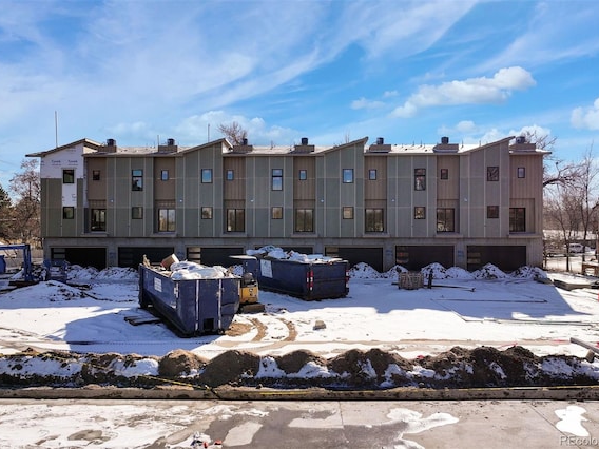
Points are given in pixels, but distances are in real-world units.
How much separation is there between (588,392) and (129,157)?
2937 cm

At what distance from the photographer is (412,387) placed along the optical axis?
309 inches

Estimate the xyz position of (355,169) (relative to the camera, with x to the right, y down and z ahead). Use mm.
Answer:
(3873, -3812, 30451)

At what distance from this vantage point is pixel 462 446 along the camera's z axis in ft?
19.2

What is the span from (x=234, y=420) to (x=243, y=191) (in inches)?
982

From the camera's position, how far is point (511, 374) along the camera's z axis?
322 inches

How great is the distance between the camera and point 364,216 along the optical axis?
100ft

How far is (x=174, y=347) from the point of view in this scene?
36.6 ft

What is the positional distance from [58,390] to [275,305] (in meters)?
10.9

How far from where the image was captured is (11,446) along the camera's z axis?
5.61m

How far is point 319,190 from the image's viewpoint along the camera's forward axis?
30489 millimetres

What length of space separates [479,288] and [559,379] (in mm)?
17046

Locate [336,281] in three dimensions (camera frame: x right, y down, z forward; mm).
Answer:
(1666, 2566, 19744)

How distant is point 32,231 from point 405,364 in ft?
203

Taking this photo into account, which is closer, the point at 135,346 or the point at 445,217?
the point at 135,346

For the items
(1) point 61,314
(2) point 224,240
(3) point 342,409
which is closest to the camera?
(3) point 342,409

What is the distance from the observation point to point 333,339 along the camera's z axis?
12.2m

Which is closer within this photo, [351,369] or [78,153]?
[351,369]

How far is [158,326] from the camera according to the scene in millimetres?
13557

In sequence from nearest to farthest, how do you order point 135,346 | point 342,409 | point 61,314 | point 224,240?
point 342,409
point 135,346
point 61,314
point 224,240

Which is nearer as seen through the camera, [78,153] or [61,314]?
[61,314]

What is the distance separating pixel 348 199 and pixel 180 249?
1202 cm

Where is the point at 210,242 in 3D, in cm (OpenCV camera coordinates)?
(-614, 127, 3023)
